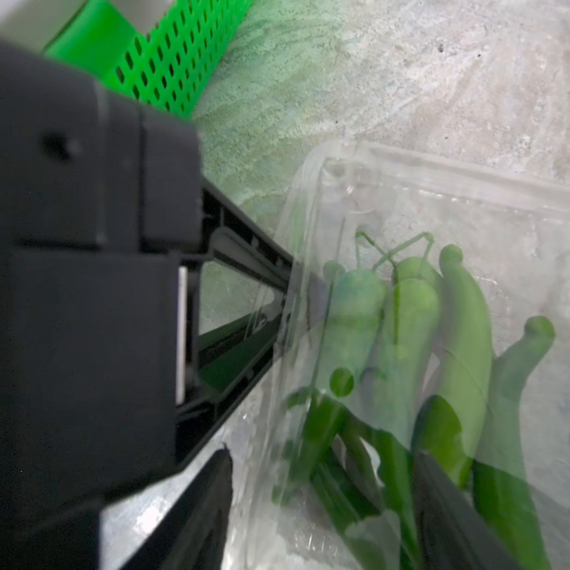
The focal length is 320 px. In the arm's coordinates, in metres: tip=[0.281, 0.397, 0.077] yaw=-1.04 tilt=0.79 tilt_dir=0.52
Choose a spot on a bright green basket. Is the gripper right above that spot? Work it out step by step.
Bright green basket: at (158, 68)
Spot straight below the gripper: (327, 442)
Error right in the image ≈ -0.081 m
Error up in the image ≈ 0.153 m
Image right, in the arm's axes = (cos(yaw), sin(yaw)) = (cos(-1.04), sin(-1.04)) = (0.506, -0.862)
Image up, in the arm's axes = (-sin(yaw), cos(yaw)) = (0.862, 0.506)
Move = error right * image right + error up * image up = -0.081 * (0.506, -0.862) + 0.153 * (0.862, 0.506) = (0.091, 0.147) m
Goal = tip + move = (0.281, 0.397) + (0.091, 0.147) = (0.372, 0.544) m
Length of the move = sqrt(0.091^2 + 0.147^2) = 0.173 m
Lined up (within 0.02 m)? 0.173 >= 0.02, so no
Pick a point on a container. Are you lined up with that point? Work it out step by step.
Container: at (554, 244)
Spot straight below the gripper: (327, 442)
Error right in the image ≈ 0.133 m
Error up in the image ≈ 0.100 m
Image right, in the arm's axes = (cos(yaw), sin(yaw)) = (cos(-1.04), sin(-1.04)) = (0.506, -0.862)
Image up, in the arm's axes = (-sin(yaw), cos(yaw)) = (0.862, 0.506)
Move = error right * image right + error up * image up = 0.133 * (0.506, -0.862) + 0.100 * (0.862, 0.506) = (0.153, -0.064) m
Goal = tip + move = (0.281, 0.397) + (0.153, -0.064) = (0.434, 0.333) m
Length of the move = sqrt(0.153^2 + (-0.064)^2) = 0.166 m
Lined up (within 0.02 m)? 0.166 >= 0.02, so no
